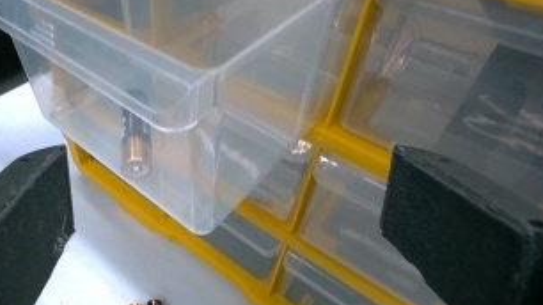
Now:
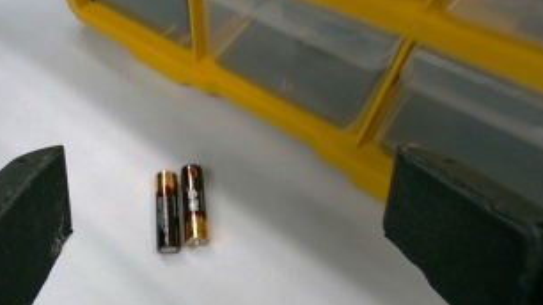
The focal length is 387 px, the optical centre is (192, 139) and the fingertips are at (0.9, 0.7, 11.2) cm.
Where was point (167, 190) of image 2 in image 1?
out of view
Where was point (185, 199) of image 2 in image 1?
out of view
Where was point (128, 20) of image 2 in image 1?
[116, 177]
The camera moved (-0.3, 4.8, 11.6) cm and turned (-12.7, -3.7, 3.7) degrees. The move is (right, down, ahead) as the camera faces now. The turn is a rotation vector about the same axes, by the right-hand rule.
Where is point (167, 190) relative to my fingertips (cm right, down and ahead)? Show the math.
Same point in image 1: out of view, so can't triangulate
Depth ≈ 23.2 cm
Right of the camera = (x - centre x) × depth / focal length = (167 - 192) × 23.2 / 387 = -1.5 cm
Down from the camera = (y - centre y) × depth / focal length = (190 - 139) × 23.2 / 387 = 3.1 cm
Offset = (right, down, depth) - fingertips = (-1.5, 3.1, 23.2) - (0.9, 0.7, 11.2) = (-2.4, 2.4, 12.0) cm
If I closed now, would that point be between the fingertips? no
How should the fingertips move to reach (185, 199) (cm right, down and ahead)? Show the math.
Same point in image 1: out of view, so can't triangulate
Depth ≈ 22.9 cm
Right of the camera = (x - centre x) × depth / focal length = (185 - 192) × 22.9 / 387 = -0.4 cm
Down from the camera = (y - centre y) × depth / focal length = (199 - 139) × 22.9 / 387 = 3.6 cm
Offset = (right, down, depth) - fingertips = (-0.4, 3.6, 22.9) - (0.9, 0.7, 11.2) = (-1.3, 2.9, 11.7) cm
If I closed now, would that point be between the fingertips? no
